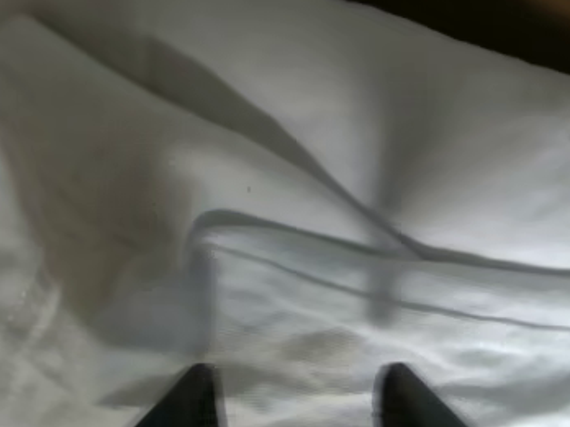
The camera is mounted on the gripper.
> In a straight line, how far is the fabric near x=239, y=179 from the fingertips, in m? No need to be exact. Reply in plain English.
Measured from the fingertips, the fabric near x=239, y=179 is 0.04 m away.
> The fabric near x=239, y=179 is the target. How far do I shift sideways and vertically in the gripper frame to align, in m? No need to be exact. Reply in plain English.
To center the fabric near x=239, y=179 on the tool axis, the gripper moves 0.01 m left and 0.04 m up.
